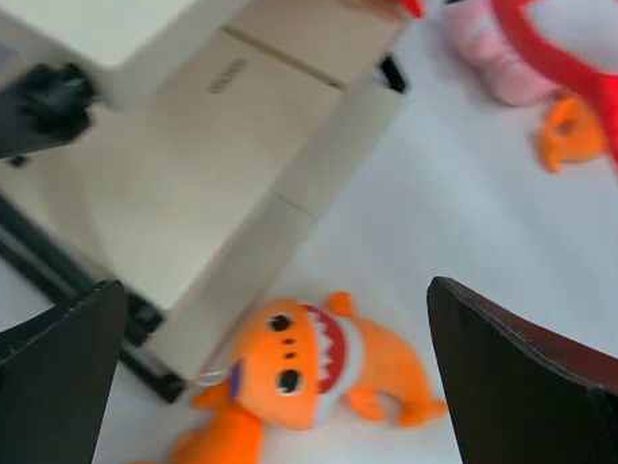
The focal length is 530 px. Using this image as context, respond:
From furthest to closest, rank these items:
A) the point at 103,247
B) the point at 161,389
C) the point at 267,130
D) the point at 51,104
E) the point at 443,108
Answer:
the point at 443,108, the point at 161,389, the point at 267,130, the point at 103,247, the point at 51,104

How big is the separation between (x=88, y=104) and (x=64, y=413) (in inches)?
3.99

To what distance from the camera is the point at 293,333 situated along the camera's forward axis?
0.472 meters

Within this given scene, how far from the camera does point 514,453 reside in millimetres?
98

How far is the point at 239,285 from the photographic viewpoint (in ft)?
1.859

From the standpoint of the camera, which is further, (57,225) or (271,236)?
(271,236)

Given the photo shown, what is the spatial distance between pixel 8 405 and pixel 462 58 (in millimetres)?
825

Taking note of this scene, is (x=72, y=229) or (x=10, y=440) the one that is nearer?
(x=10, y=440)

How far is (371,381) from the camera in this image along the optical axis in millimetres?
511

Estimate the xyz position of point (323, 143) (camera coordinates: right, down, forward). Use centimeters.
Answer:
(1.7, -11.2, 66.9)

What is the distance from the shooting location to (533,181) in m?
0.710

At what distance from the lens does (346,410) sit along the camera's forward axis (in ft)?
1.779

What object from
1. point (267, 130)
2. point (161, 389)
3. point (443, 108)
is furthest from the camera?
point (443, 108)

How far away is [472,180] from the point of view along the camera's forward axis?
0.699 metres

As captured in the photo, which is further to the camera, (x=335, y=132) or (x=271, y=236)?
(x=335, y=132)

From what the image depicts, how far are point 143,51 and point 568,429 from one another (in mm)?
154

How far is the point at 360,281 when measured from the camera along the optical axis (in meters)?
0.612

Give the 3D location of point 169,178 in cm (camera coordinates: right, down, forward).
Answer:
(-10.2, -3.9, 37.7)

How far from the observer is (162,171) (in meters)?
0.379

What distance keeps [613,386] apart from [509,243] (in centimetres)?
61.8

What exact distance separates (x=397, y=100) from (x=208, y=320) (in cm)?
39.3

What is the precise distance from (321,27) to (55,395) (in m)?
0.426

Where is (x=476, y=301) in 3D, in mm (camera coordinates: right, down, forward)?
(38, 16, 124)
